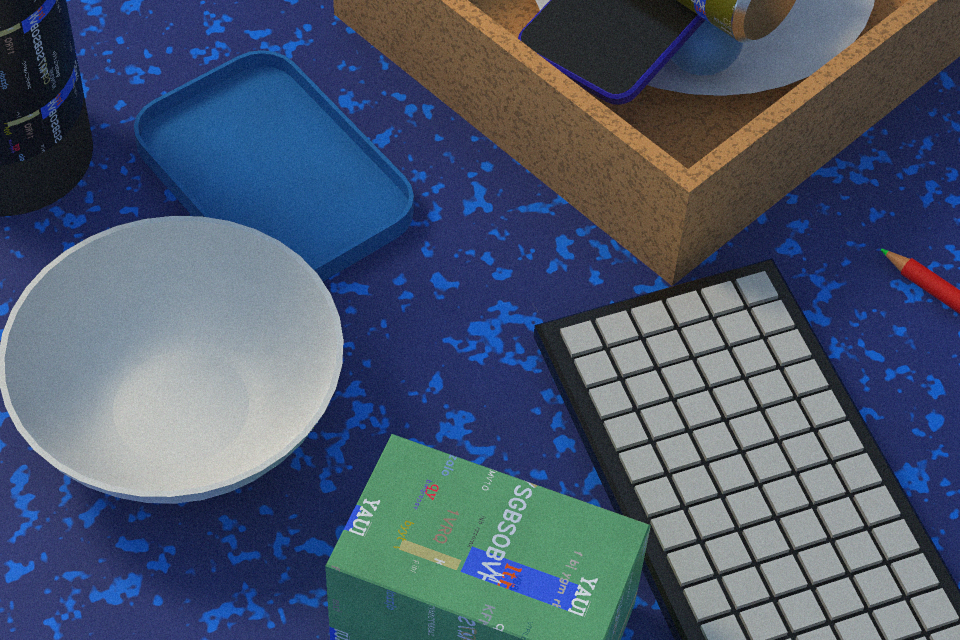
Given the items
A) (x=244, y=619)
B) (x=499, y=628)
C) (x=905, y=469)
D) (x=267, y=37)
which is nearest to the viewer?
(x=499, y=628)

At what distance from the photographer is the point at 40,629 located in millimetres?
888

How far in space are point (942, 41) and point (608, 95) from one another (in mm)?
196

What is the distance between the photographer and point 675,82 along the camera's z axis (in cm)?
107.0

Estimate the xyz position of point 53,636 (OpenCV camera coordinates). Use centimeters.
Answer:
(-19.1, 14.1, 88.6)

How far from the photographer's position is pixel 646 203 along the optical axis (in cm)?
98.6

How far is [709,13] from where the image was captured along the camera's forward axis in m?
1.02

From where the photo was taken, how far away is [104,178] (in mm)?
1042

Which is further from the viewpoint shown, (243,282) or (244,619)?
(243,282)

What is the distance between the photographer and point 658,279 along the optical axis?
101.5 centimetres

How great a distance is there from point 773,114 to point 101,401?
0.36 m

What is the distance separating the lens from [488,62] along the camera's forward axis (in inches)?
40.24

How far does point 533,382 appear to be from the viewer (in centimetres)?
97.5

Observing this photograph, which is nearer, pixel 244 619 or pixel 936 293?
pixel 244 619

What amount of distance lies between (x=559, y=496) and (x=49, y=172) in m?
0.34

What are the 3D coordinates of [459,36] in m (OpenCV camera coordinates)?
(-0.011, -0.147, 1.029)

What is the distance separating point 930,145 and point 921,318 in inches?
4.64

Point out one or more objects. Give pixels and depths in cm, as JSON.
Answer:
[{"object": "tray", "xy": [275, 161], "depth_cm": 104.9}]
